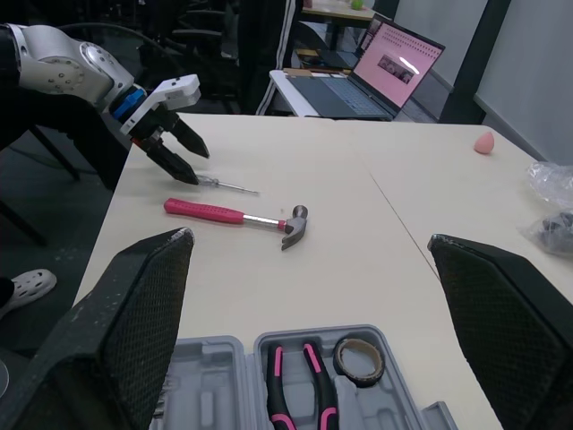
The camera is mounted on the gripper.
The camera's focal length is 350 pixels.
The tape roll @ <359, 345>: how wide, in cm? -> About 4.3cm.
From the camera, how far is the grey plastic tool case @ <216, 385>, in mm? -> Looks like 278mm.
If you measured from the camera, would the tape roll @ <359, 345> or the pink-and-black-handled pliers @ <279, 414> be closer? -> That would be the pink-and-black-handled pliers.
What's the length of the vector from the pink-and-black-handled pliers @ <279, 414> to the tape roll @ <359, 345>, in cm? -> Around 9.5cm.
